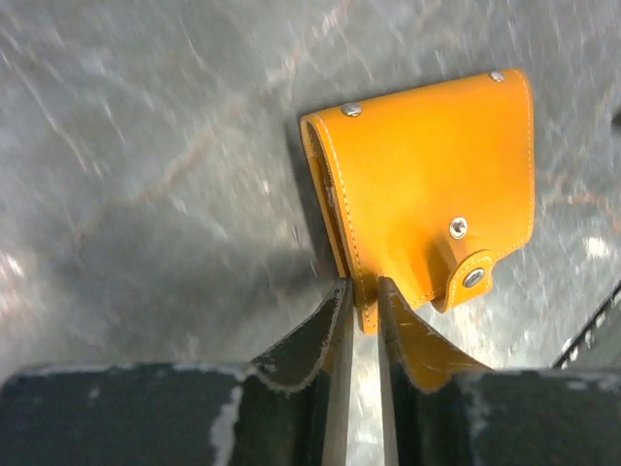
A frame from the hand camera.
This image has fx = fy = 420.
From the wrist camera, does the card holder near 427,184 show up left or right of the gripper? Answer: right
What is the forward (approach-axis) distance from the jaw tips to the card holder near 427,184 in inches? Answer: 1.2
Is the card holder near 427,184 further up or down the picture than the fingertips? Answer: up
